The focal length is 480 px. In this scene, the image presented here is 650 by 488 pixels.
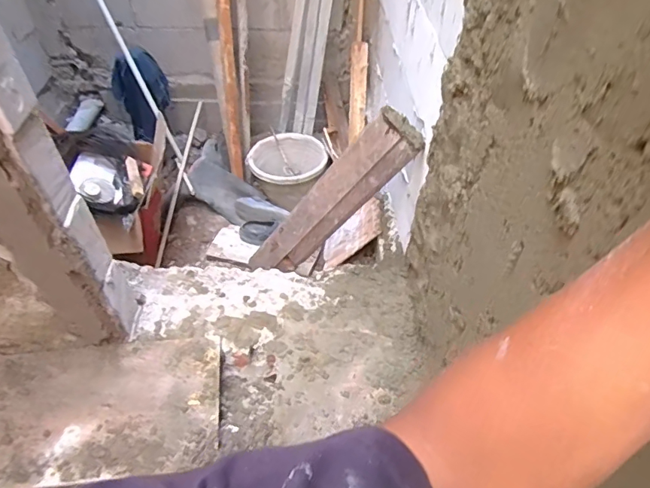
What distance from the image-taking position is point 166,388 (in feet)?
3.532

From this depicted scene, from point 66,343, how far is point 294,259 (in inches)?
25.06

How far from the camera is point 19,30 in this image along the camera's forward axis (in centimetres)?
180.5

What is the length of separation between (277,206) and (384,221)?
0.425 meters

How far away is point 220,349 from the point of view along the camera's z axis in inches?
45.57

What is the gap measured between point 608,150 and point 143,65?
161.8cm

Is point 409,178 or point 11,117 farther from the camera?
point 409,178

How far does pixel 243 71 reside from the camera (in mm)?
1666

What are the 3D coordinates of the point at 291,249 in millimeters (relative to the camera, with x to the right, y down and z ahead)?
(-100, 17, 1420)

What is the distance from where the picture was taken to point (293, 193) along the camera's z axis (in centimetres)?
170.4

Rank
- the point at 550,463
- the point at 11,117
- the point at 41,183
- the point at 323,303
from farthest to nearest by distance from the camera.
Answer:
the point at 323,303
the point at 41,183
the point at 11,117
the point at 550,463

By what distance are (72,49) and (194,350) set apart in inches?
56.07

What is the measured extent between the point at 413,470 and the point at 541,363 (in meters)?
0.079

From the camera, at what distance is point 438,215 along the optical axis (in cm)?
92.8

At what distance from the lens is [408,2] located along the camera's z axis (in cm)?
120.7

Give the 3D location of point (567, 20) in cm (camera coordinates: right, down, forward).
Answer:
(23.9, -22.0, 46.8)

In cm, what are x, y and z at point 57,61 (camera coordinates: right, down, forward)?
(-106.8, -72.9, 189.8)

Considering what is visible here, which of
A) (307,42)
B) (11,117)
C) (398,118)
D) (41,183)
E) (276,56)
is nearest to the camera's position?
(11,117)

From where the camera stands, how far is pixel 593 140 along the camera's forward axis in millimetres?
432

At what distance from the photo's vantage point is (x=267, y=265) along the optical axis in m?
1.461

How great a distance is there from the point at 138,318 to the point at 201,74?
1.131 metres

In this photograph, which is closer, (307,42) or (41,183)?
(41,183)

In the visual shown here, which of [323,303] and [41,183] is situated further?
[323,303]
